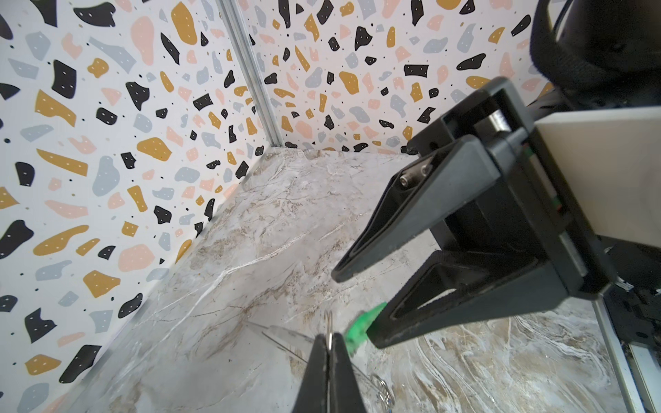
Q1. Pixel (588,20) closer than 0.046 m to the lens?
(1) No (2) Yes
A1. 1

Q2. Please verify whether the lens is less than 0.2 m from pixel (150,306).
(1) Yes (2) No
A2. 2

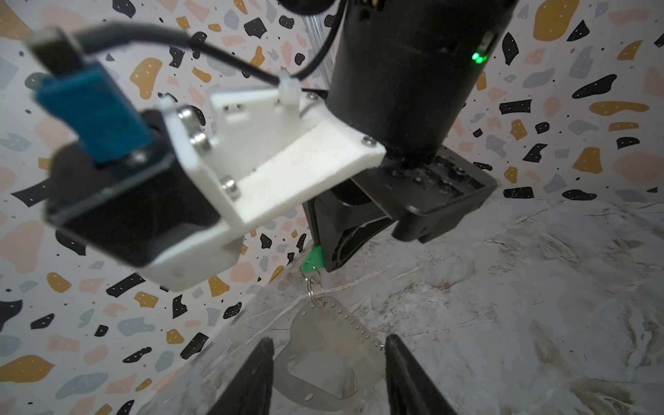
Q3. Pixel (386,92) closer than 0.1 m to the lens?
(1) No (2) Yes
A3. 2

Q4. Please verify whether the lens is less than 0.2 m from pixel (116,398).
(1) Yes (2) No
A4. 2

